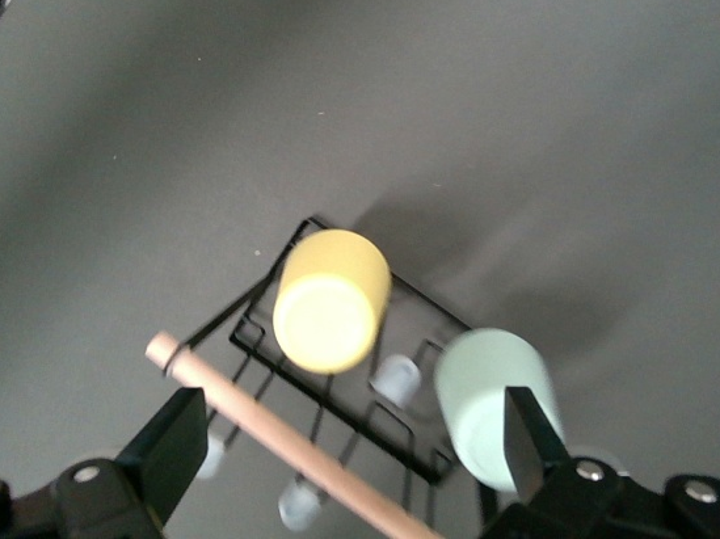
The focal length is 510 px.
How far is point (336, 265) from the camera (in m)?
0.282
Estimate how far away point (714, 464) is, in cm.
41.9
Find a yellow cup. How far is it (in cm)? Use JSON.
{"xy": [332, 297], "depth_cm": 27.1}
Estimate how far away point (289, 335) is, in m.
0.275
